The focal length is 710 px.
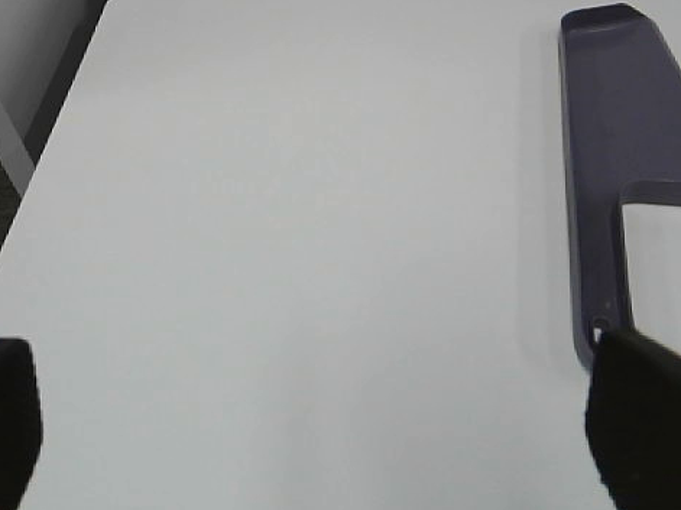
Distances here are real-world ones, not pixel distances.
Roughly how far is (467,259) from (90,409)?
238 mm

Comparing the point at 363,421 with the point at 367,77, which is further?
the point at 367,77

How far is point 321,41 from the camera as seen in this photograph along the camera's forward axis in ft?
1.918

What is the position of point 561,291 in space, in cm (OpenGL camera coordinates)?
(13.1, -2.1, -43.3)

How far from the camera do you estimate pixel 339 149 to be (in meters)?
0.509

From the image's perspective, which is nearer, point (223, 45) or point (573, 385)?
point (573, 385)

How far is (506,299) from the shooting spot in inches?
16.99

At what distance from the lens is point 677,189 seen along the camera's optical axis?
46.7cm

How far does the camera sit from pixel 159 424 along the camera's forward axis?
0.393 metres

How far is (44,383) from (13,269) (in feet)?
0.300

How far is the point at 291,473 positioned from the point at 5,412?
0.282 meters

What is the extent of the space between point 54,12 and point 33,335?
0.391 m

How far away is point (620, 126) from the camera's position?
503mm

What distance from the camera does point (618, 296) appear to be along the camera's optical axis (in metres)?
0.422

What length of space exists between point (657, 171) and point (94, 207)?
1.242 ft

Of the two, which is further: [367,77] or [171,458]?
[367,77]

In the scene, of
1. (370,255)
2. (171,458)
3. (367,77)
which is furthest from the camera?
(367,77)

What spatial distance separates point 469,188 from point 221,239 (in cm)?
16.9

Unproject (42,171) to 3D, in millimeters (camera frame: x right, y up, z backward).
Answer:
(-218, 61, -513)

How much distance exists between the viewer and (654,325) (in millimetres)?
416

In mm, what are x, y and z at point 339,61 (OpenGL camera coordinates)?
(-1, 157, -568)

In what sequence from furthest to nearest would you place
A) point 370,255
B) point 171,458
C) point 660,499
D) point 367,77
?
point 367,77 > point 370,255 > point 171,458 > point 660,499

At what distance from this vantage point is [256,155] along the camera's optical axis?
511 millimetres
